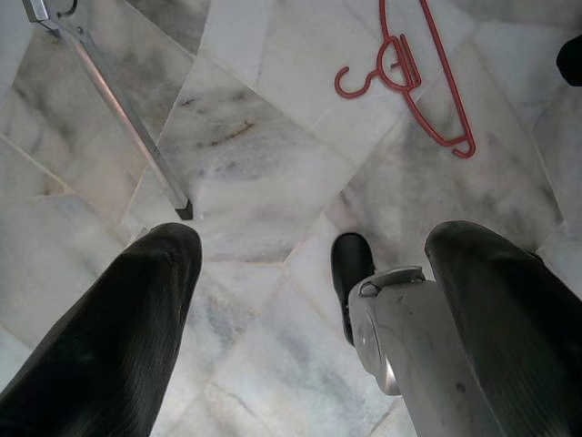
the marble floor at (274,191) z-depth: 64.2 cm
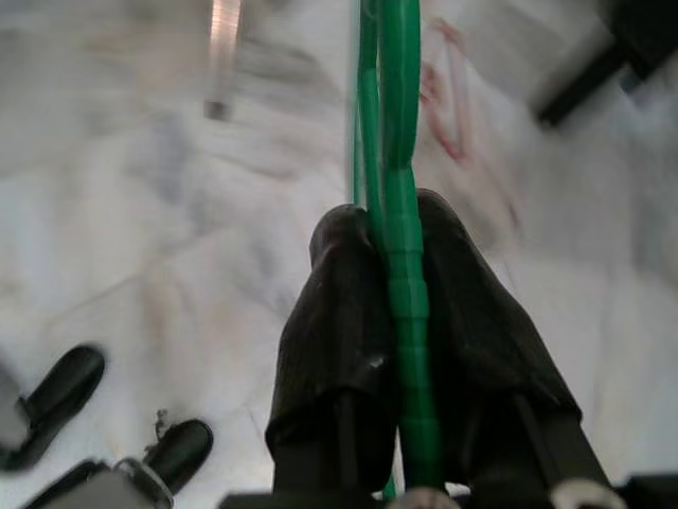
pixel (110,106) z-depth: 82.9 cm
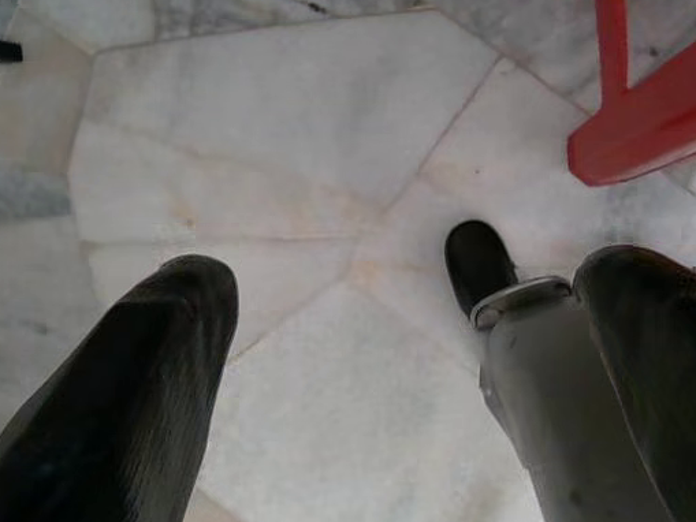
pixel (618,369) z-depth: 8.7 cm
